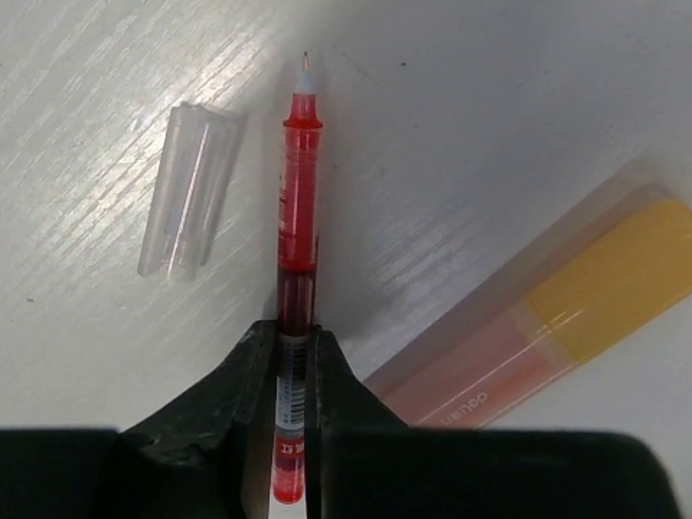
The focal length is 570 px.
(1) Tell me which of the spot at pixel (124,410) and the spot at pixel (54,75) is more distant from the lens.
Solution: Seen from the camera, of the spot at pixel (124,410) and the spot at pixel (54,75) the further one is the spot at pixel (124,410).
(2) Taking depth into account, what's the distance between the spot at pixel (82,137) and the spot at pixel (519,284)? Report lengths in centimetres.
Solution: Between the spot at pixel (82,137) and the spot at pixel (519,284), the distance is 11.2cm.
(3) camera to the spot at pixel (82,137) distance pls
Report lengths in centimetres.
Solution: The depth at the spot at pixel (82,137) is 12.9cm.
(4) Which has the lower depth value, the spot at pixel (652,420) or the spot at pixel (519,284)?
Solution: Between the spot at pixel (652,420) and the spot at pixel (519,284), the lens is nearest to the spot at pixel (519,284).
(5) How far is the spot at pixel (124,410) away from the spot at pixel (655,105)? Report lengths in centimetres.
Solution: Straight-line distance, the spot at pixel (124,410) to the spot at pixel (655,105): 15.8cm.
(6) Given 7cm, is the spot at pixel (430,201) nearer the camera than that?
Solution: no
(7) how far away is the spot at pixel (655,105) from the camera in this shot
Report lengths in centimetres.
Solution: The distance from the camera to the spot at pixel (655,105) comes out to 13.3cm.
